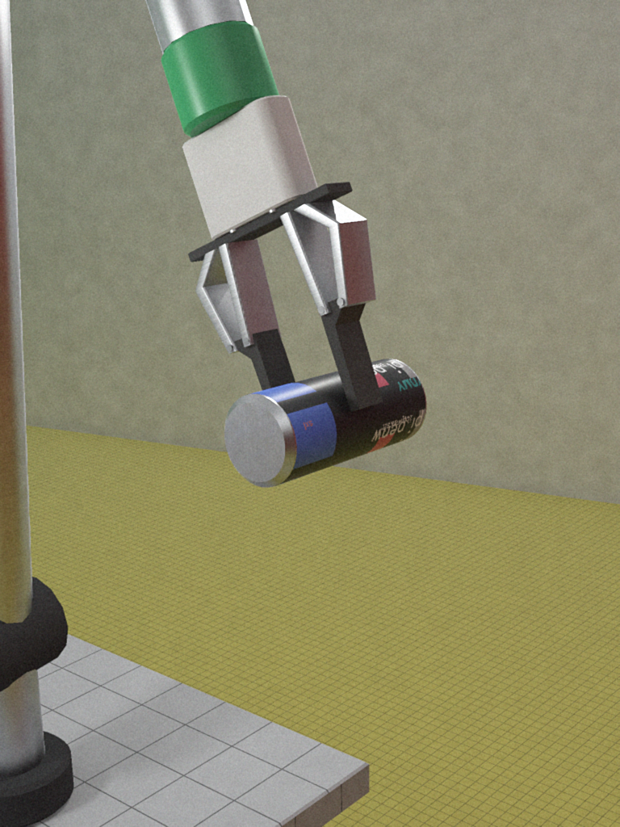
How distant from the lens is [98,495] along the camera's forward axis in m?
4.241

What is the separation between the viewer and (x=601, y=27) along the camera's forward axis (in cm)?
368.2

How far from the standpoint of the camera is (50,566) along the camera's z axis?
365.4 centimetres

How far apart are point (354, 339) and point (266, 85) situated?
15.7 cm

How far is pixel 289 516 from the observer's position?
13.144ft

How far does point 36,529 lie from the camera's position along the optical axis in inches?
155.39

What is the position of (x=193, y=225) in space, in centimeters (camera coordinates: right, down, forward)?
(-42.3, -68.1, 448.1)

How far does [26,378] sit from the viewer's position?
16.449 feet

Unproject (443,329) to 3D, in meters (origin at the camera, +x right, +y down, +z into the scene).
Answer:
(0.450, -0.284, 4.157)

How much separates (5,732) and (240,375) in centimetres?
364.5

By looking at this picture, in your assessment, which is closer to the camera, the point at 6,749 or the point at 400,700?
the point at 6,749

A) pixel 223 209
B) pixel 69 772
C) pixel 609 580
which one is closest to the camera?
pixel 223 209

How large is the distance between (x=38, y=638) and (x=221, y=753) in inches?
8.03

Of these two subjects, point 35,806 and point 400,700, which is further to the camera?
point 400,700

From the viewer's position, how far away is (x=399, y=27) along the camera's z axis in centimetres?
395.3

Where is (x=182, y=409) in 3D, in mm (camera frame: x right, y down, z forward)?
(-485, -14, 4714)

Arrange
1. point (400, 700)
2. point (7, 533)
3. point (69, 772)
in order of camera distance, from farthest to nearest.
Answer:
point (400, 700)
point (69, 772)
point (7, 533)

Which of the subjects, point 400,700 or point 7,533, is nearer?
point 7,533

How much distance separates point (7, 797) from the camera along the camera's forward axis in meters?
0.928

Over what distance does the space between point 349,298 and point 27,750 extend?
0.478m

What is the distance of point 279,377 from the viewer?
749mm

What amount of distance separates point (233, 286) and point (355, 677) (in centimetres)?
233.4

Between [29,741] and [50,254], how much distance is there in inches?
158.43
